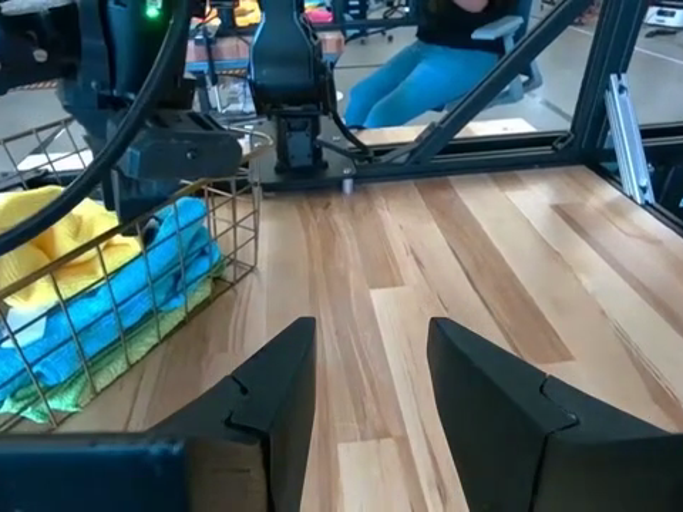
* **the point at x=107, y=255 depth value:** 0.283 m
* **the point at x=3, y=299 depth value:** 0.216 m
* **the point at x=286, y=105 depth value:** 0.517 m
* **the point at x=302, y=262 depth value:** 0.436 m
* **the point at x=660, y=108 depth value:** 2.679 m
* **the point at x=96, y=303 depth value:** 0.282 m
